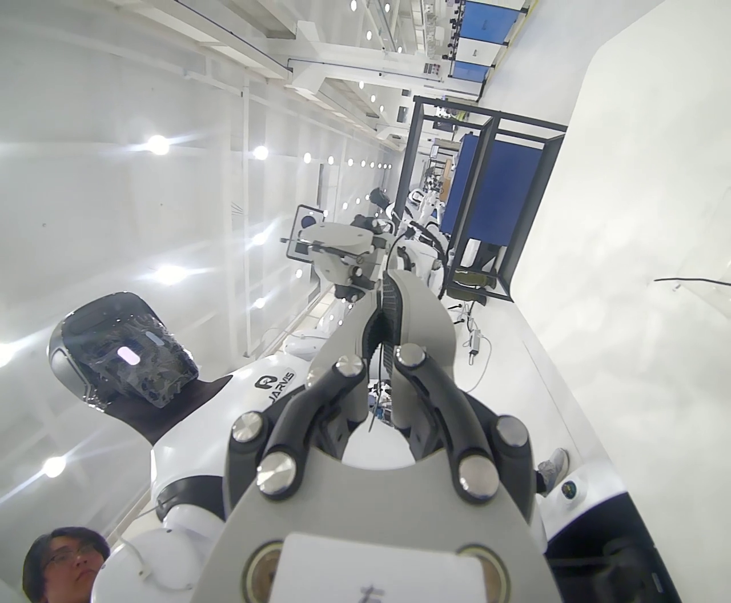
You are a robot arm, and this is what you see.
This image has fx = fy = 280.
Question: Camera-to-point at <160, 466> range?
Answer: 0.39 metres

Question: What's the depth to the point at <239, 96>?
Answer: 3.89 metres

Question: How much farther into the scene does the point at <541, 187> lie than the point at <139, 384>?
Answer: 0.89 metres

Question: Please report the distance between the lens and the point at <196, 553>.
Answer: 0.30 metres

